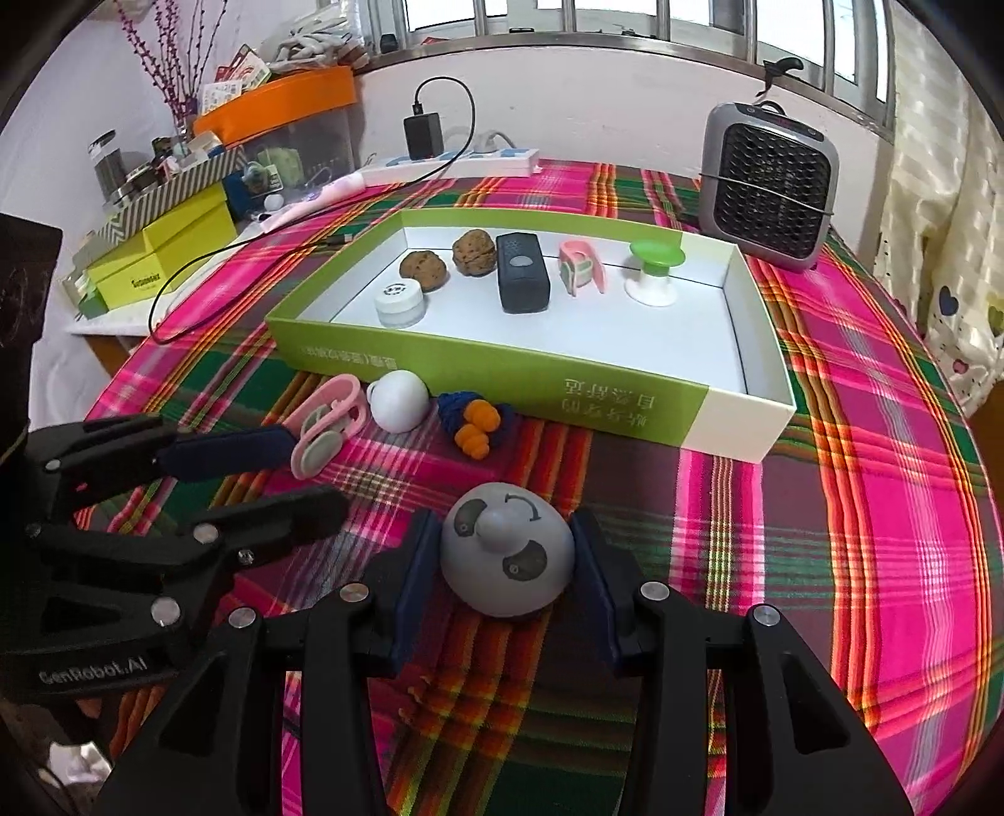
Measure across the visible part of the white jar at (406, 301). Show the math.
Physical span: about 2.7 cm
Endpoints: (377, 314), (424, 295)
Span in pixels = sqrt((424 - 377)^2 + (314 - 295)^2) = 51 px
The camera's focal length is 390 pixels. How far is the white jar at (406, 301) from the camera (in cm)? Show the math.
Depth = focal length * physical span / span in pixels = 390 * 2.7 / 51 = 20.6 cm
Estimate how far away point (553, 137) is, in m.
0.476
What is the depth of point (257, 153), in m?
0.403
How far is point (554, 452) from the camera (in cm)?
14.8
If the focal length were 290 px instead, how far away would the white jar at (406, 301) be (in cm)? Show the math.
Depth = focal length * physical span / span in pixels = 290 * 2.7 / 51 = 15.4 cm
